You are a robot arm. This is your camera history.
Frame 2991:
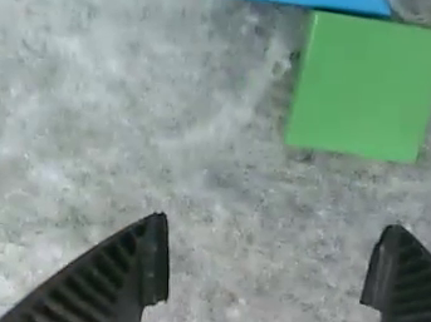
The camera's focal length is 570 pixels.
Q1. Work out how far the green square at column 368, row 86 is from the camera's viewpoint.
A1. It's about 0.150 m away.

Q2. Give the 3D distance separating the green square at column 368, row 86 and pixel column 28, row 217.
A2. 0.106 m

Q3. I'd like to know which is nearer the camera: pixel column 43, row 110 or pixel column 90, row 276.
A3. That's pixel column 90, row 276.

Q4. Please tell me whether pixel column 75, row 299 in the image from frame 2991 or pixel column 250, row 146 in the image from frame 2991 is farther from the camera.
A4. Probably pixel column 250, row 146 in the image from frame 2991.

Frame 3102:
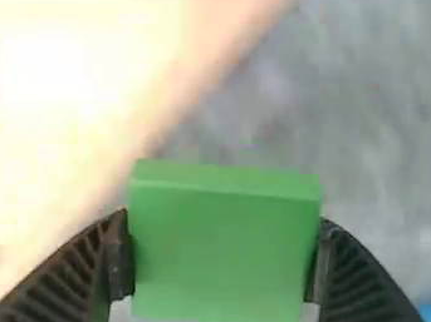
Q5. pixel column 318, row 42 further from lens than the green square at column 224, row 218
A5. yes

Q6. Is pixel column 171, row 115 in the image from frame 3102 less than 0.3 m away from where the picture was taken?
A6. yes

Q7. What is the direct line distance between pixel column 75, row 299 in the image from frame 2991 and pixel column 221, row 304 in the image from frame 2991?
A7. 0.089 m

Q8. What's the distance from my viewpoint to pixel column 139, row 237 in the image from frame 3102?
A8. Its depth is about 0.120 m.

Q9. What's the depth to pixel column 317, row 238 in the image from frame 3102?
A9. The camera is 0.119 m from pixel column 317, row 238 in the image from frame 3102.

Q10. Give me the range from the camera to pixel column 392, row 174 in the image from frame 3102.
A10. Looks like 0.158 m.

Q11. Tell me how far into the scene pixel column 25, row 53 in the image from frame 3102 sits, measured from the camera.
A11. Roughly 0.137 m from the viewpoint.

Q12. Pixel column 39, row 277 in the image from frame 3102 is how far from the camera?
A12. Around 0.103 m.

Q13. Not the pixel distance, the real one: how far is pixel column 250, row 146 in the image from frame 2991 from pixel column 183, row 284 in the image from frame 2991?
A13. roughly 0.050 m

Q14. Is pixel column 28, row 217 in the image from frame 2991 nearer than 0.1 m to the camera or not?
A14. no

